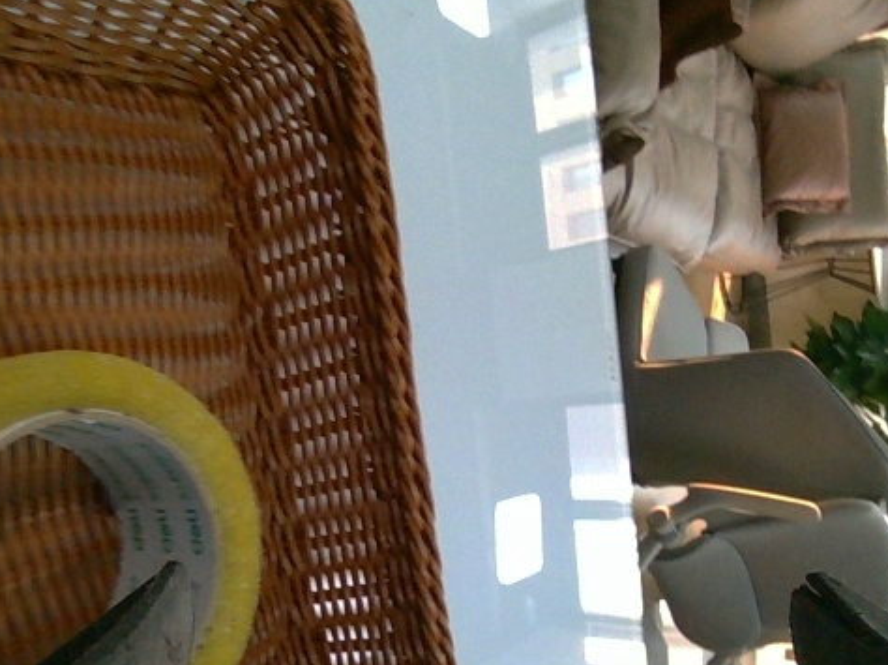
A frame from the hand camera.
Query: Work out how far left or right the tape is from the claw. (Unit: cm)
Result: Probably 7.9 cm left.
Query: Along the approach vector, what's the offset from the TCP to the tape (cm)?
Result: 10.2 cm along the approach axis.
